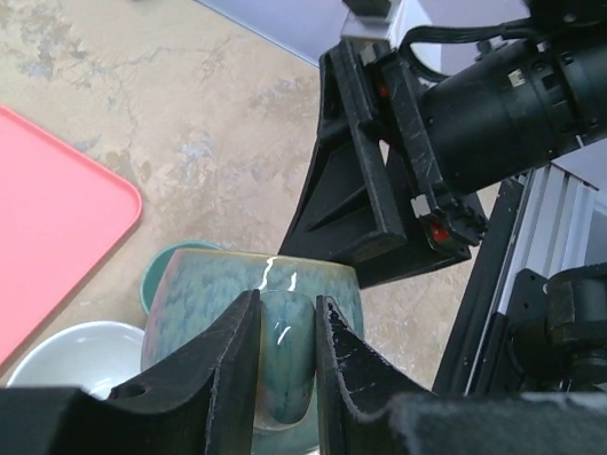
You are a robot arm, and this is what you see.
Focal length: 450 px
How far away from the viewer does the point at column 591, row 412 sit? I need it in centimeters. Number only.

3.2

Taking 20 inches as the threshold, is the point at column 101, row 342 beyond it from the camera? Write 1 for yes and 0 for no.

0

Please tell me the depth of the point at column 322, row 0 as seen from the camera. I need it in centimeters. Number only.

60.5

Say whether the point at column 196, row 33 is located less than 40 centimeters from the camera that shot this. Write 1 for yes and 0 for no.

0

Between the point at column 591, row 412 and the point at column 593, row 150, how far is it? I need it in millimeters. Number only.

670

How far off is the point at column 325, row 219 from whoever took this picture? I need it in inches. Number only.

8.6

